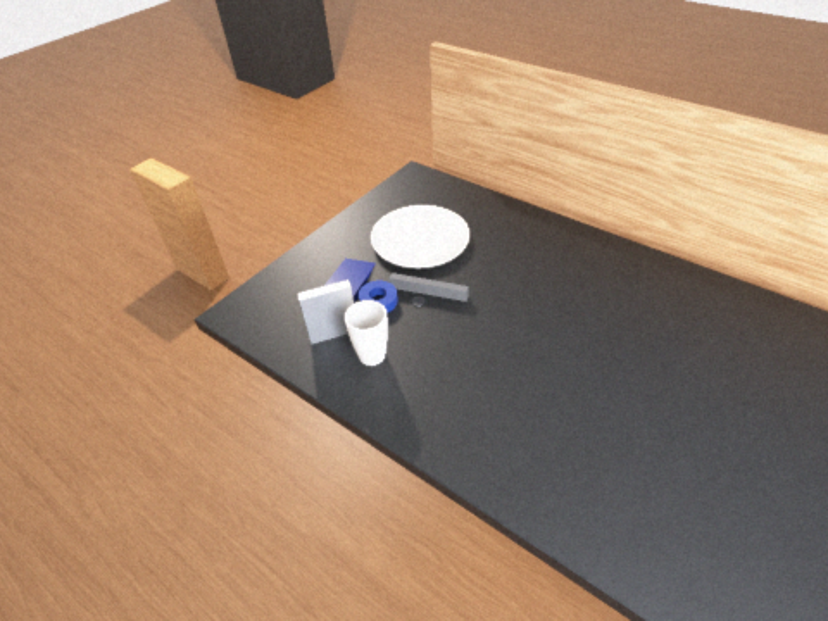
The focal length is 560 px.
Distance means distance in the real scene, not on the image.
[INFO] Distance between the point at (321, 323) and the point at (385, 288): 5.6 inches
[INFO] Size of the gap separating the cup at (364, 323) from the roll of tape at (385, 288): 2.6 inches
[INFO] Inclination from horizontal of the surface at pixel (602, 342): 0°
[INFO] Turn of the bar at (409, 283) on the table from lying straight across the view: 17°
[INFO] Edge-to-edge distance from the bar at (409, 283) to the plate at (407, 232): 1.4 inches
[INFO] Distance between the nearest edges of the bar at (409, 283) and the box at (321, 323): 4.1 inches
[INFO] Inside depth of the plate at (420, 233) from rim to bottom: 0.5 inches
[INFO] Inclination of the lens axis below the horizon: 46°
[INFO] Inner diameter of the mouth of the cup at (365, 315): 2.2 inches
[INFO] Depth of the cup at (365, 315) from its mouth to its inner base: 3.6 inches
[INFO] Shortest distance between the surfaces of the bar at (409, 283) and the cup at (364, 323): 5.2 inches
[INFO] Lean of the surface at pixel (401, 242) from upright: 90°
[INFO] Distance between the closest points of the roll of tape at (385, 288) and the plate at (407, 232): 2.2 inches
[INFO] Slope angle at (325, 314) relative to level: 90°
